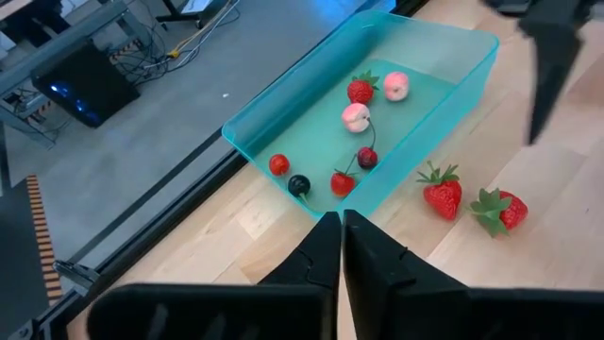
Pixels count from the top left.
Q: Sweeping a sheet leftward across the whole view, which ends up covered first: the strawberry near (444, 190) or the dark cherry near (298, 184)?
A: the strawberry
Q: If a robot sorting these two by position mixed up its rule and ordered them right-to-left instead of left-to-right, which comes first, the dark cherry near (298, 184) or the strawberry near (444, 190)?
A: the strawberry
